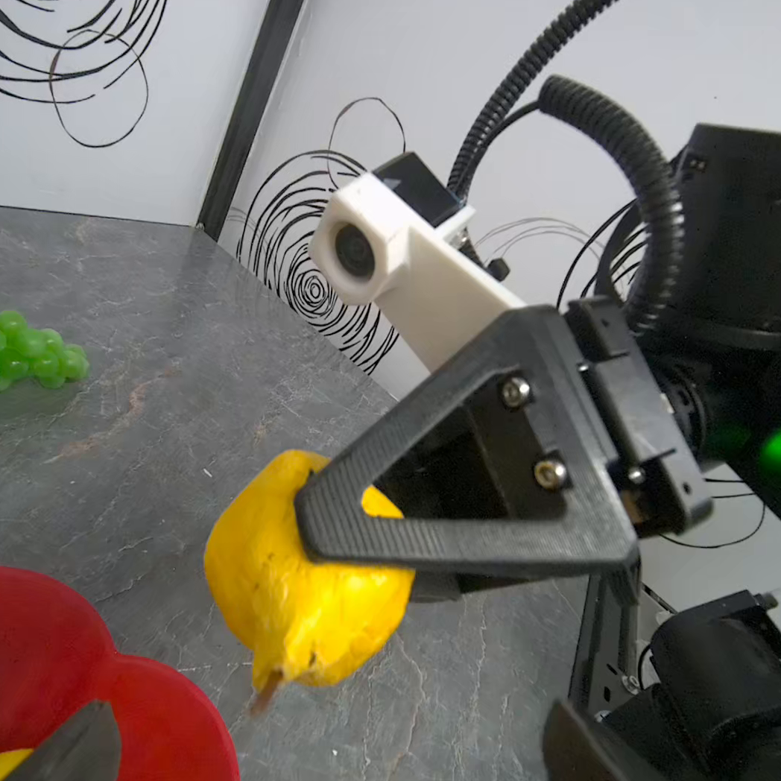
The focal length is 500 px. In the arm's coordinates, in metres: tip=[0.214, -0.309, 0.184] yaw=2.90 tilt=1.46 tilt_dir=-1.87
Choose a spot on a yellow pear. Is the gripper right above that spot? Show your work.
Yellow pear: at (288, 602)
Where the gripper would land: below the image
Offset right in the image ≈ -0.011 m
Offset up in the image ≈ 0.020 m
Image right, in the arm's axes = (cos(yaw), sin(yaw)) = (cos(2.90), sin(2.90)) = (-0.971, 0.239)
Image up, in the arm's axes = (-sin(yaw), cos(yaw)) = (-0.239, -0.971)
Move = offset right × image right + offset up × image up = -0.011 × (-0.971, 0.239) + 0.020 × (-0.239, -0.971) = (0.006, -0.022) m
Goal = tip + move = (0.214, -0.309) + (0.006, -0.022) = (0.220, -0.331) m
Distance to move = √(0.006² + (-0.022)²) = 0.023 m
Lined up (within 0.02 m)? 0.023 ≥ 0.02, so no
